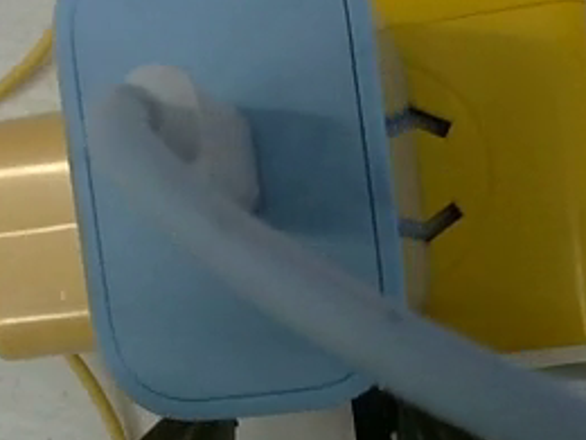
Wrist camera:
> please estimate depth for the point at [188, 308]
Roughly 8.1 cm
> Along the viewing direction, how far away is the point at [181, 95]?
Roughly 7.3 cm
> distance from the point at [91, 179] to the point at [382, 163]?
Roughly 2.7 cm
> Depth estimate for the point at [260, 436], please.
Roughly 17.6 cm
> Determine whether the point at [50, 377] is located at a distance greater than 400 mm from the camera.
No
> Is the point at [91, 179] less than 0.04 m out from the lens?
No
